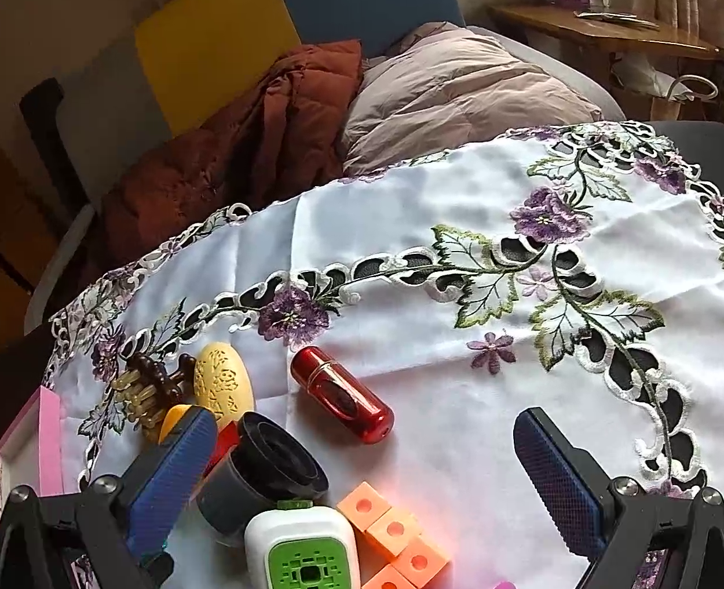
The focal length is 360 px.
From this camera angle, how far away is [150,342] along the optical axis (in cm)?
28.8

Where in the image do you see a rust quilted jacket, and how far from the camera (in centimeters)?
(252, 148), 52.2 centimeters

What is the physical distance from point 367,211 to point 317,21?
0.609 meters

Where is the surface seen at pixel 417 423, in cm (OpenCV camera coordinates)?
(3.1, 7.1, 18.6)

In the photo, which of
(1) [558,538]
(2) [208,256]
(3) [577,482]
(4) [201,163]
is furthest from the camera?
(4) [201,163]

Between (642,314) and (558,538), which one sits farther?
(642,314)

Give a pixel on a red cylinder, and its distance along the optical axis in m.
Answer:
(342, 395), 0.187 m

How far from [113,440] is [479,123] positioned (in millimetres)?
503

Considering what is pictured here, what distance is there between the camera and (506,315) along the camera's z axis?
0.209 metres

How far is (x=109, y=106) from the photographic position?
25.96 inches

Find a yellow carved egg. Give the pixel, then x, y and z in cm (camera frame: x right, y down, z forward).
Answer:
[223, 377], at (-8.9, 5.3, 21.2)

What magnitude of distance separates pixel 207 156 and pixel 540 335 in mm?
600

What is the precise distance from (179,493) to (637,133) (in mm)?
468

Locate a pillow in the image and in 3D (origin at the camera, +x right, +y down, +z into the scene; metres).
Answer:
[460, 84], at (0.129, -0.278, 0.400)

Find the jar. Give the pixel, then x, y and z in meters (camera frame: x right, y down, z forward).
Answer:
(263,473), at (-0.045, 0.081, 0.143)

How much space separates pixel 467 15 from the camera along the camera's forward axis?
31.31 inches

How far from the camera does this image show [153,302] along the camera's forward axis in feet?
1.062

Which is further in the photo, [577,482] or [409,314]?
[409,314]

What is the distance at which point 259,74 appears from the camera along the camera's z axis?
661 millimetres

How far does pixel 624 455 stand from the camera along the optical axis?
13.4 cm

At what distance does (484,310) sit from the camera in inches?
8.48

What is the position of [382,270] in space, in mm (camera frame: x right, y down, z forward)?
(15, -18, 260)

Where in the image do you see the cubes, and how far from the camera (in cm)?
(397,548), 12.9 cm
